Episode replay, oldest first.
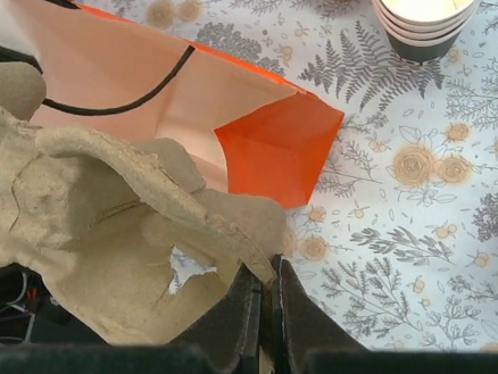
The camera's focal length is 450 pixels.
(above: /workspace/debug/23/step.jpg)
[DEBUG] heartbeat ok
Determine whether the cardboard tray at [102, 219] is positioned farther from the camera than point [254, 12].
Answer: No
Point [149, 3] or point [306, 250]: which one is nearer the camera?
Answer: Point [306, 250]
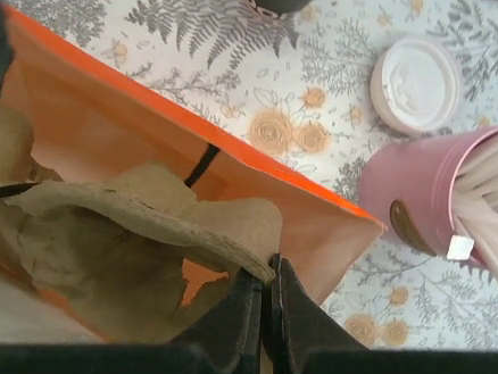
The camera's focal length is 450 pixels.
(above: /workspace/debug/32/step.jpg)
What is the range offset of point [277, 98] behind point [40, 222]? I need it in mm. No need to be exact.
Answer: 257 mm
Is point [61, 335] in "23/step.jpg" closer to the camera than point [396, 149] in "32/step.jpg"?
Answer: No
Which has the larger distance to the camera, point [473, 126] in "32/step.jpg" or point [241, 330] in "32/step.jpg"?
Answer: Point [473, 126] in "32/step.jpg"
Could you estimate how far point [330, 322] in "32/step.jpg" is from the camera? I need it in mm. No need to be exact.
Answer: 89 mm
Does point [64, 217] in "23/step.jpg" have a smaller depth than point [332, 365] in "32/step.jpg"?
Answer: No
